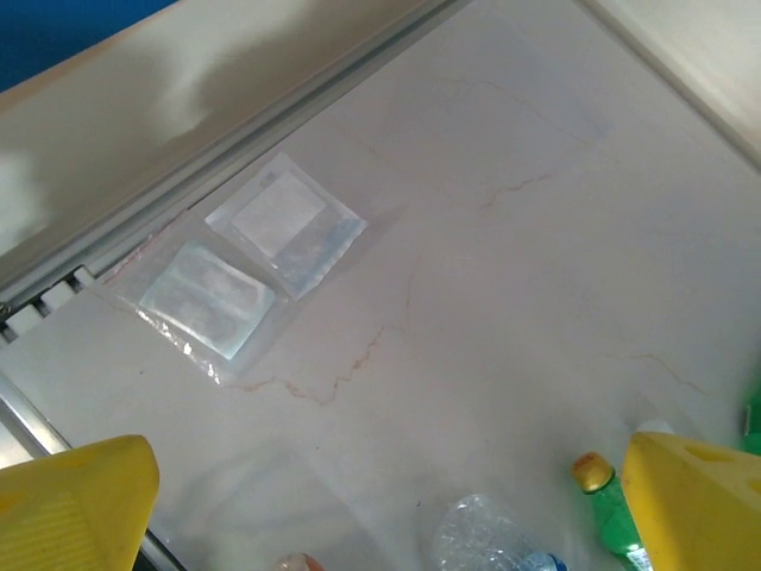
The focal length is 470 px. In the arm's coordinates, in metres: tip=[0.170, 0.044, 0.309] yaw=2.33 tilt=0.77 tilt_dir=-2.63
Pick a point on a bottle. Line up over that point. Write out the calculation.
Bottle: at (596, 476)
Where the gripper would land: (301, 434)
Offset right in the image ≈ 0.231 m
Offset up in the image ≈ -0.034 m
Image right, in the arm's axes = (cos(yaw), sin(yaw)) = (cos(2.33), sin(2.33)) = (-0.688, 0.725)
Image up, in the arm's axes = (-sin(yaw), cos(yaw)) = (-0.725, -0.688)
Move = offset right · image right + offset up · image up = 0.231 · (-0.688, 0.725) + (-0.034) · (-0.725, -0.688) = (-0.134, 0.191) m
Target = tip + move = (0.170, 0.044) + (-0.134, 0.191) = (0.036, 0.235) m
Distance to move = √((-0.134)² + 0.191²) = 0.233 m
Lined up already (within 0.02 m)? 0.233 ≥ 0.02, so no
